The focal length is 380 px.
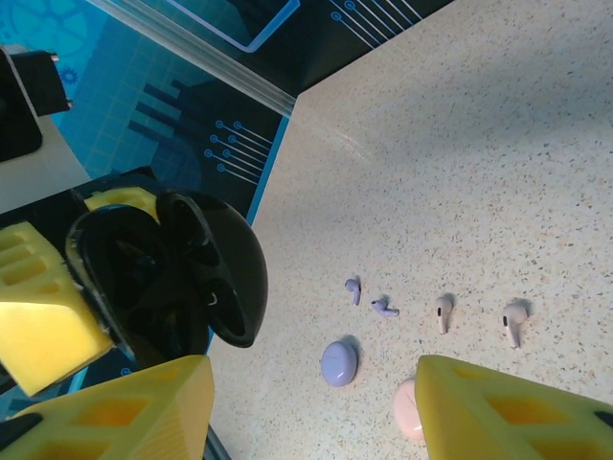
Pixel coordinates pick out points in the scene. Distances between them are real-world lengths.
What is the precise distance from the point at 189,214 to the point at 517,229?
304 millimetres

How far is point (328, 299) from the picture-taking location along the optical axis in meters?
0.50

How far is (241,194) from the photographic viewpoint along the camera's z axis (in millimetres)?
898

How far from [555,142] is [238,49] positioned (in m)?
0.68

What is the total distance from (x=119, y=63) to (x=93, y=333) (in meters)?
0.83

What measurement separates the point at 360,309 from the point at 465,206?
165mm

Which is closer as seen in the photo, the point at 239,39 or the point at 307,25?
the point at 307,25

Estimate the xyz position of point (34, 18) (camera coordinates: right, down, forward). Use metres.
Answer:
(-0.504, -0.397, 0.687)

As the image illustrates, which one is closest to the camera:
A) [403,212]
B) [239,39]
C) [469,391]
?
[469,391]

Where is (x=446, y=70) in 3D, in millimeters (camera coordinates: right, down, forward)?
(174, -205, 466)

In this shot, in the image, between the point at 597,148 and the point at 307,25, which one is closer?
the point at 597,148

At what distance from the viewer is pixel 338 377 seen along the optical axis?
0.41 metres

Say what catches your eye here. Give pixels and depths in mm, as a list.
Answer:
- black charging case (168, 273): 98 mm

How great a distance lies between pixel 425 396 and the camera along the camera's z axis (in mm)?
86

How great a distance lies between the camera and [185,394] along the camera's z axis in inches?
2.96

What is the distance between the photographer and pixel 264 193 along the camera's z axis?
832mm

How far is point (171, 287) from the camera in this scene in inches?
3.90

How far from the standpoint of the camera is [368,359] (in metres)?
0.40
